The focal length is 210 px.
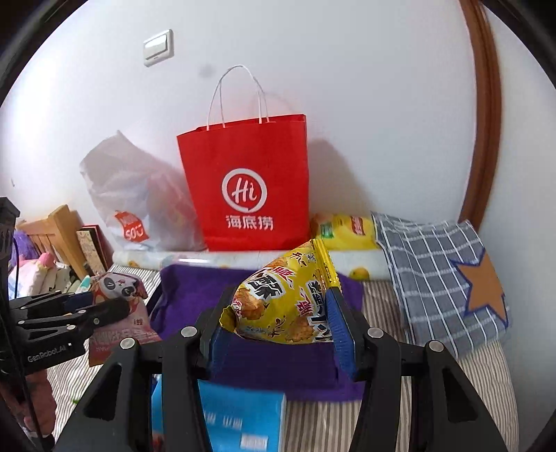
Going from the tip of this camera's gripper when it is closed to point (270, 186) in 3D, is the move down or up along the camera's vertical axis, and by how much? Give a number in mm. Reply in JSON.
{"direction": "up", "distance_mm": 121}

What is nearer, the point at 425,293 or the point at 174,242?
the point at 425,293

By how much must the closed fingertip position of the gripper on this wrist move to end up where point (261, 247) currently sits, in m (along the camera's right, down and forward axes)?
(-0.044, -0.015, 0.297)

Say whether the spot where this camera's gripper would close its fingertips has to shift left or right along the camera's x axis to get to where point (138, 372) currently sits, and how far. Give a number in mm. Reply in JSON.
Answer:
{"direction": "left", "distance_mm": 50}

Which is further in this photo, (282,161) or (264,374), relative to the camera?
(282,161)

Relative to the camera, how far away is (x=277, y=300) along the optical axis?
9.8 centimetres

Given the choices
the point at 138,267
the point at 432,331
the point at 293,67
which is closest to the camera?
the point at 432,331

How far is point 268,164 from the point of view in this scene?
1.070 feet

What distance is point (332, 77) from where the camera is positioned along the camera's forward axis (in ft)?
1.098

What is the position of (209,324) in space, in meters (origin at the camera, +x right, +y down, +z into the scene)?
(-0.029, 0.035, 0.077)

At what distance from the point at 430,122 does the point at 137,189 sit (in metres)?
0.645

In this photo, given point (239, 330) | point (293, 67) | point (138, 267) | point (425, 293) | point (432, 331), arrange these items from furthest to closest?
point (138, 267) → point (293, 67) → point (425, 293) → point (432, 331) → point (239, 330)

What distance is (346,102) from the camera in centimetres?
36.3

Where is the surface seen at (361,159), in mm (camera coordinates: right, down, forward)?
(175, -171, 429)

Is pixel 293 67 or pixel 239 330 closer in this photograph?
pixel 239 330

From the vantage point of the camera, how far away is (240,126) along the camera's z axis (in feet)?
0.965

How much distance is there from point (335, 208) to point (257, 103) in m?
0.300

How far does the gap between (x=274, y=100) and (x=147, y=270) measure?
0.472m

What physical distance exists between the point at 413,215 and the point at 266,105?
1.463 ft

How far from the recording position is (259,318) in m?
0.092

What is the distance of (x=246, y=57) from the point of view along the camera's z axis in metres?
0.321

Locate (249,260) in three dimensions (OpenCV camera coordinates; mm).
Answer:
(-59, 42, 385)

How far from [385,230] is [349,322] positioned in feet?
1.056

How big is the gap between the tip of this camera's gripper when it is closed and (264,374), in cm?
18.7

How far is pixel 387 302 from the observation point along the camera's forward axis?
0.330m

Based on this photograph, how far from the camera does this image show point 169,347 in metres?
0.060

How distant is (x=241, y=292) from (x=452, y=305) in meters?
0.362
